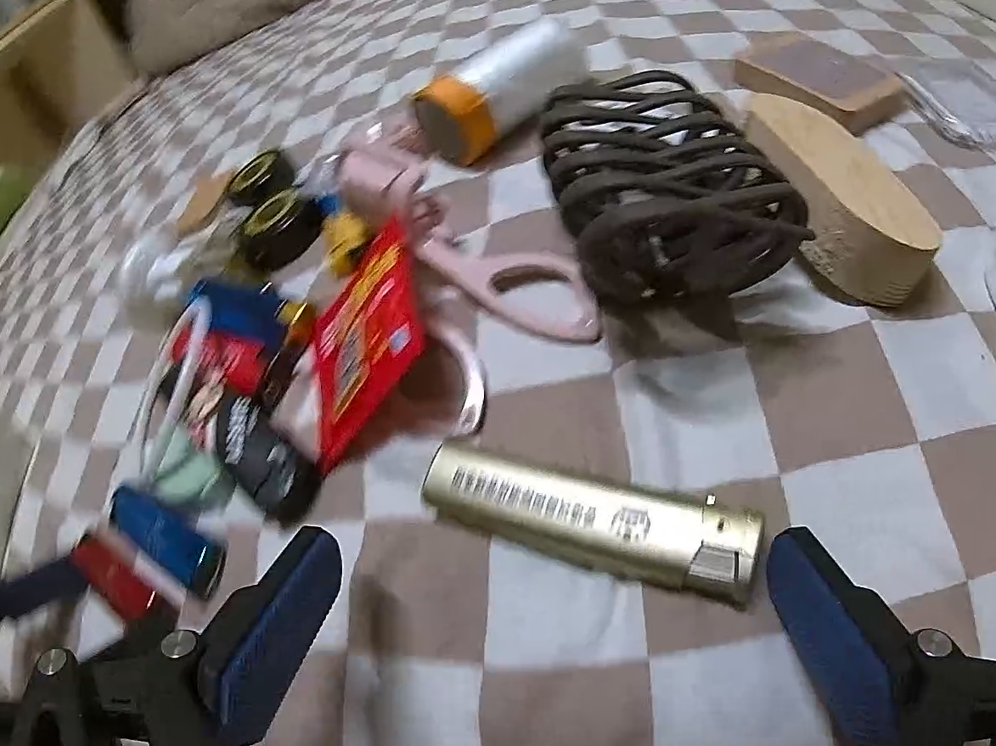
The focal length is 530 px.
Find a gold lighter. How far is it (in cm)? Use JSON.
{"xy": [595, 535], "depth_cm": 11.1}
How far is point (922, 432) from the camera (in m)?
0.112
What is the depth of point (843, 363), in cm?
12.8
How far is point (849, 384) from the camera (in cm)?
12.4
